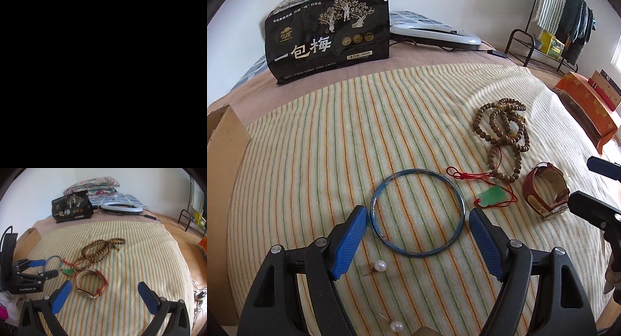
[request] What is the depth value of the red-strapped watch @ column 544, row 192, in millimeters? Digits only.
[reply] 137
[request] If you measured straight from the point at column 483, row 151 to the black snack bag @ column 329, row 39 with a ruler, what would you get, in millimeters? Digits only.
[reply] 298
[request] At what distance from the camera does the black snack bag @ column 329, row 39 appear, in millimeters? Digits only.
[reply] 197
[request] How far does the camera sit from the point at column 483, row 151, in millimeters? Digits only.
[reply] 155
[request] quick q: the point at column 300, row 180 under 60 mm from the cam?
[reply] no
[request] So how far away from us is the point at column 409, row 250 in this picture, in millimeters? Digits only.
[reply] 107
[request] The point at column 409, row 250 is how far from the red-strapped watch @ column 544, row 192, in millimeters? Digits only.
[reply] 147
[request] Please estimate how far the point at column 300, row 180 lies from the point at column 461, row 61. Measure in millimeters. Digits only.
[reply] 334
